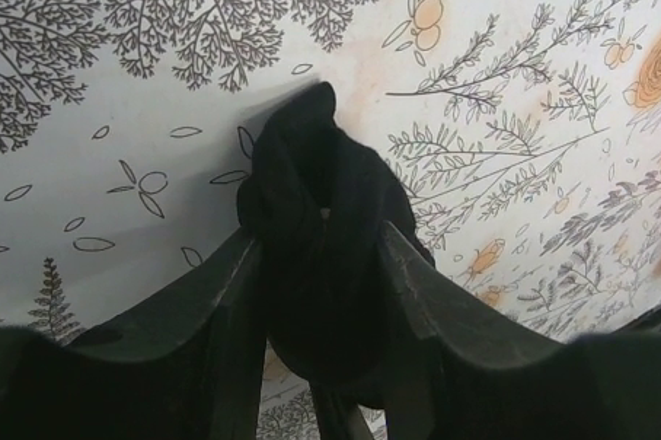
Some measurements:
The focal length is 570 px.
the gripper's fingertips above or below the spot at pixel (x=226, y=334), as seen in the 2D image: Above.
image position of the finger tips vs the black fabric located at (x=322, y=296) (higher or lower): Higher.
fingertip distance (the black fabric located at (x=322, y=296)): 0.02 m.
